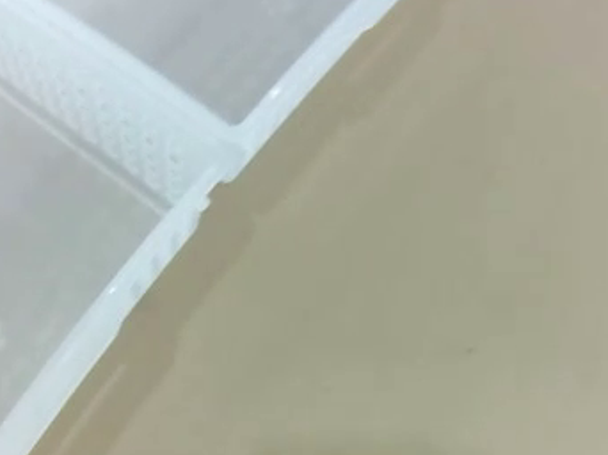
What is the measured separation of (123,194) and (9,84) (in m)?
0.08

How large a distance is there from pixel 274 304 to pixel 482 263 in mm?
100

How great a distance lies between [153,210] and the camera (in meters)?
0.28

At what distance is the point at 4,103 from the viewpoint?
0.943 feet

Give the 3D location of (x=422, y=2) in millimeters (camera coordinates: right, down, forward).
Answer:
(63, -124, 337)

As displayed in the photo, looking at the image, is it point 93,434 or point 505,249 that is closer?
point 93,434

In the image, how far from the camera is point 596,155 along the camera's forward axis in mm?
325

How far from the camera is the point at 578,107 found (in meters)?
0.33

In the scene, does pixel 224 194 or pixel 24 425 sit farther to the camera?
pixel 224 194

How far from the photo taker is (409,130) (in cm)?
31.2

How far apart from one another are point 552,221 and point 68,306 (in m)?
0.23

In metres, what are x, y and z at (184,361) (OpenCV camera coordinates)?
(-0.051, 0.056, 0.266)

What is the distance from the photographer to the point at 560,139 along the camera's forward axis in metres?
0.32

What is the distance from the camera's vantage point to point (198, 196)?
8.39 inches

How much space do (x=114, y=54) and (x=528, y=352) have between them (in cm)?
22.1

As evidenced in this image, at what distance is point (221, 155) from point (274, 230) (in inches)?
3.00

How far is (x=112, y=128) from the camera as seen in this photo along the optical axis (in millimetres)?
253

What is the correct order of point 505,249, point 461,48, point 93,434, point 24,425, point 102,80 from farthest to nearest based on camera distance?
point 461,48, point 505,249, point 93,434, point 102,80, point 24,425

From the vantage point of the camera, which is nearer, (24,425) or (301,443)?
(24,425)

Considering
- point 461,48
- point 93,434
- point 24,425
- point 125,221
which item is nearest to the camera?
point 24,425

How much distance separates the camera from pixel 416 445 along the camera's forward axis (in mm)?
267

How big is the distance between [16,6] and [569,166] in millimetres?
271

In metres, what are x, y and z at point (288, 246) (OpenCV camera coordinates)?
(-0.007, 0.008, 0.286)
